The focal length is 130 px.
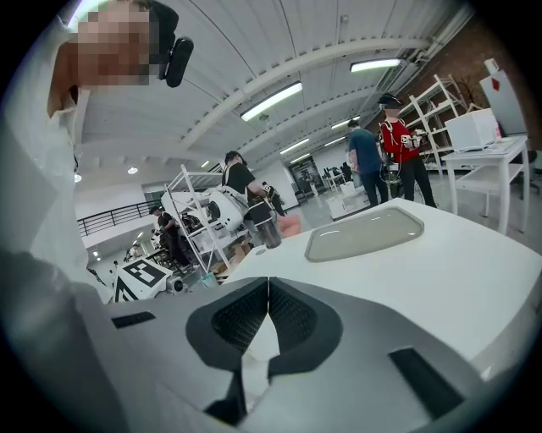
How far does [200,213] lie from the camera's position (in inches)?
67.40

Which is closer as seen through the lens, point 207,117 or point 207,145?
point 207,117

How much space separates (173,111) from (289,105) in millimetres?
2611

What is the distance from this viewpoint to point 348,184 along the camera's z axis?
237.4cm

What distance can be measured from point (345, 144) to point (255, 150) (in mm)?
3785

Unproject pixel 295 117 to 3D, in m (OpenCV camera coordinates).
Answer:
(0.761, -2.883, 3.222)

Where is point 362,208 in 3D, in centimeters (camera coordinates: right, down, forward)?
(198.9, -13.6, 236.7)

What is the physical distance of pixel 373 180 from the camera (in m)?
1.713

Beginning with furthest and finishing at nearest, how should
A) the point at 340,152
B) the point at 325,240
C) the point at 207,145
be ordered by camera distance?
the point at 340,152 → the point at 207,145 → the point at 325,240

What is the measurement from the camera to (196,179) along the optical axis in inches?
83.65

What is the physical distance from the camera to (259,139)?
12.143 ft

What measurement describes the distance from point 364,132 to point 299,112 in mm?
2355

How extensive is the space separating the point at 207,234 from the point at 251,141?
10.802ft

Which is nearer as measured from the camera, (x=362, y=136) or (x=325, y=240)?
(x=325, y=240)

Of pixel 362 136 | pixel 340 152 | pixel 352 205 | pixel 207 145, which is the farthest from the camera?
pixel 340 152

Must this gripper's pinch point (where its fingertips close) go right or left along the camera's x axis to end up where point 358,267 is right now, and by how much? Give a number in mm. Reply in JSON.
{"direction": "right", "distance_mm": 221}

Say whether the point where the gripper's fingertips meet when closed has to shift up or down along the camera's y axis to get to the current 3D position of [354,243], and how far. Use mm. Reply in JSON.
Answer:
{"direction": "down", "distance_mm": 36}

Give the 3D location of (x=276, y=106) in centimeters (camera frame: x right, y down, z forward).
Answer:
(16.8, -260.3, 250.6)

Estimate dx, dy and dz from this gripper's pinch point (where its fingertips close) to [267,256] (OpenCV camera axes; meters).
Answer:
(-0.003, 0.136, 0.451)

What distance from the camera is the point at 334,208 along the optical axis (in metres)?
2.491

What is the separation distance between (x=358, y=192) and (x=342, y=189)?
13.59 inches

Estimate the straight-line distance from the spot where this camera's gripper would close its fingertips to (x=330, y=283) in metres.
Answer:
0.239

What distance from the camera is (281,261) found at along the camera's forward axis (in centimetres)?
46.1

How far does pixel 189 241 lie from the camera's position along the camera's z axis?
6.480ft

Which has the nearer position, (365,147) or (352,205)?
(365,147)

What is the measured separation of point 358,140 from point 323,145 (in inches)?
145.86

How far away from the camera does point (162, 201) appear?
6.612 meters
